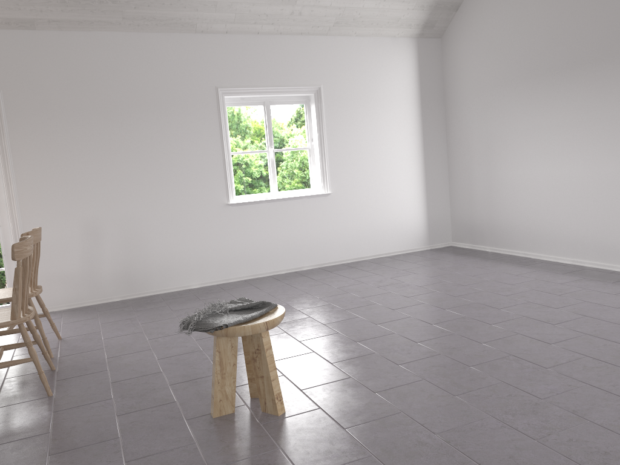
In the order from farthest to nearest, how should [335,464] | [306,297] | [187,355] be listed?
[306,297], [187,355], [335,464]

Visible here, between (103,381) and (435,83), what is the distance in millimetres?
5297

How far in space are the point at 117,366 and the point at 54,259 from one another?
219 cm

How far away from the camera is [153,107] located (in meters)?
5.43

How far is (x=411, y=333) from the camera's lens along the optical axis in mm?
3629

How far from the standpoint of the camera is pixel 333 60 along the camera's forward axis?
618 centimetres

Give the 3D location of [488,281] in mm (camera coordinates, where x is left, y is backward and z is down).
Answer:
(-1631, -4896, 450)

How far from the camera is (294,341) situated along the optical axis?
367 centimetres

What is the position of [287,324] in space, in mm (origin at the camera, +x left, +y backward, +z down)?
(172, -4078, 701)

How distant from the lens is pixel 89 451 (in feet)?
7.80

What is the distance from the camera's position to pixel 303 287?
17.5 ft

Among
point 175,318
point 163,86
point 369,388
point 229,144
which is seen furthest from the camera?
point 229,144

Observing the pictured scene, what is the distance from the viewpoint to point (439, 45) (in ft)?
22.1

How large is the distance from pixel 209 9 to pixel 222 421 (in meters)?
4.22

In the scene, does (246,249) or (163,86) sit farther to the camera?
(246,249)

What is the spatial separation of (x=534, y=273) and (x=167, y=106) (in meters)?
3.97

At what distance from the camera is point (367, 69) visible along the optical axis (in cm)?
636

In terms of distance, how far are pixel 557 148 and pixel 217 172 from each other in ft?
11.4

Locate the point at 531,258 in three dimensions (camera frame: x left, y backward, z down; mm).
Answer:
(-2375, -5761, 283)

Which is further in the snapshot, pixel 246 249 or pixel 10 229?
pixel 246 249

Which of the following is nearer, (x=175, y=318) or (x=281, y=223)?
(x=175, y=318)

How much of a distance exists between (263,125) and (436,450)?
461 centimetres

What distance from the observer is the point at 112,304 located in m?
5.26
